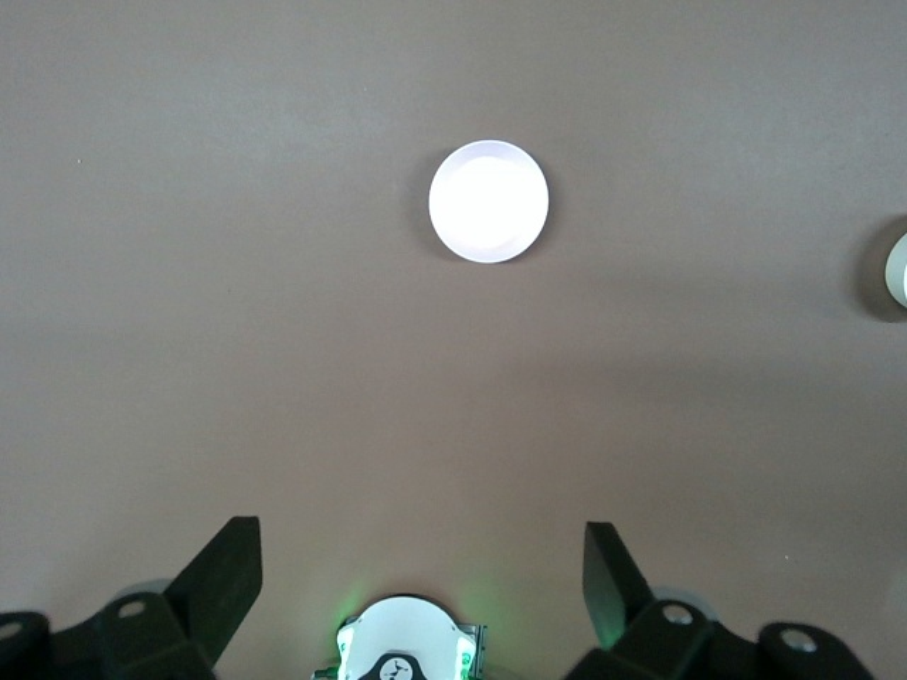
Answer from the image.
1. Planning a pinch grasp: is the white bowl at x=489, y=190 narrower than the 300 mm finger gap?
Yes
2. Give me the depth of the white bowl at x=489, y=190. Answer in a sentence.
Looking through the camera, the white bowl at x=489, y=190 is about 58.4 cm away.
